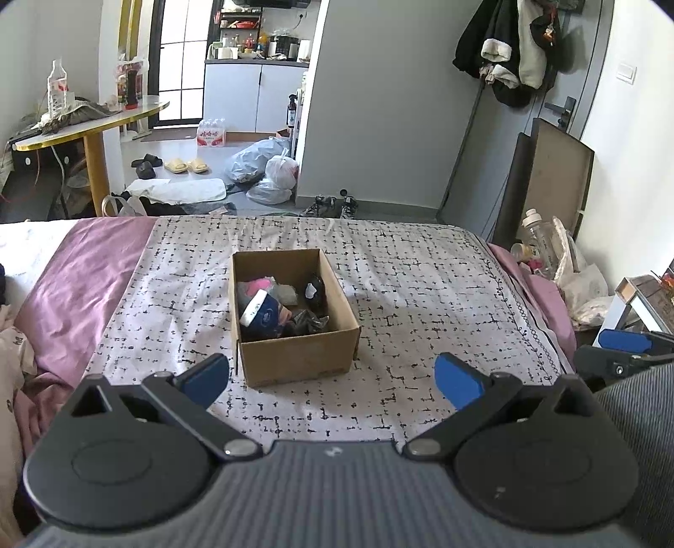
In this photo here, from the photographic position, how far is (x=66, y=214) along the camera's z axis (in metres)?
1.016

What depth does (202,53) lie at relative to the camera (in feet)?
7.427

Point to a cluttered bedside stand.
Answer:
(560, 261)

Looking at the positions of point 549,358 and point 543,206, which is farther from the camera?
point 543,206

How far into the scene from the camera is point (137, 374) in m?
0.391

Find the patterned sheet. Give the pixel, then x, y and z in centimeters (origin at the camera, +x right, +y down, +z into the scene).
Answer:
(421, 287), at (19.5, 1.0, 66.9)

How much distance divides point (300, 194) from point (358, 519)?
1.802 metres

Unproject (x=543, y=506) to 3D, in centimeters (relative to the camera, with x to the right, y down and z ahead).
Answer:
(3.8, 4.0, 3.5)

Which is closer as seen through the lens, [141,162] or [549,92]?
[549,92]

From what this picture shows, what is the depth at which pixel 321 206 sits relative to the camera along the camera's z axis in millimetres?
1640

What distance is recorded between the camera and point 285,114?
246.1 centimetres

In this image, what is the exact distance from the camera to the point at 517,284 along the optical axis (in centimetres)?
71.6

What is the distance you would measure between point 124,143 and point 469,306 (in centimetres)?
311.8

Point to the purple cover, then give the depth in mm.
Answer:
(80, 287), 504 mm

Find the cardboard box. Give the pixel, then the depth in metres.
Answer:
[295,354], 0.390 metres

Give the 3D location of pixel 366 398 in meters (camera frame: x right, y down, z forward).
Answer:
(0.050, 0.168, 0.435)

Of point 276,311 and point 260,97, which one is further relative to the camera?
point 260,97

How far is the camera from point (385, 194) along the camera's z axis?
72.28 inches

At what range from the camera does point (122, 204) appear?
99.1cm

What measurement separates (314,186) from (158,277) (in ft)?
4.284

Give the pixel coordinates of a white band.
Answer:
(254, 307)

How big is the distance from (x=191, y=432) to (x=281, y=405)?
368 mm
